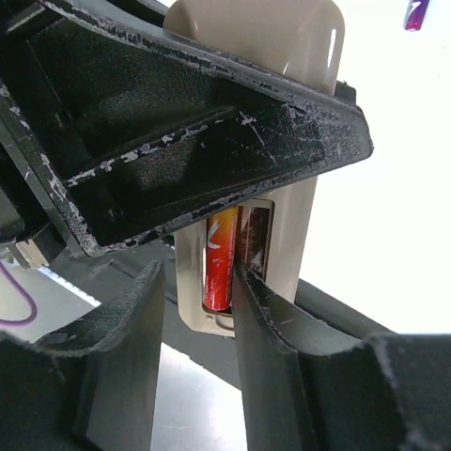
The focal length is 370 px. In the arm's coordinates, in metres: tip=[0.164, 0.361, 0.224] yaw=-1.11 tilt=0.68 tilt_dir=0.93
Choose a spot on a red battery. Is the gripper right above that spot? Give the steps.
Red battery: pixel (222, 223)
Going straight down, the gripper lands at: (197, 269)
Error right in the image: about 0.014 m
Error up in the image: about 0.024 m
Image right, in the arm's axes = (cos(yaw), sin(yaw)) = (cos(-1.11), sin(-1.11)) = (0.445, -0.896)
Image up, in the arm's axes = (-sin(yaw), cos(yaw)) = (0.896, 0.445)
Move = error right * image right + error up * image up = 0.014 * (0.445, -0.896) + 0.024 * (0.896, 0.445) = (0.028, -0.002) m
New position = tip + move = (0.164, 0.361) + (0.028, -0.002) = (0.192, 0.359) m
Distance to move = sqrt(0.028^2 + (-0.002)^2) = 0.028 m
Lined up (within 0.02 m)? 0.028 >= 0.02, so no
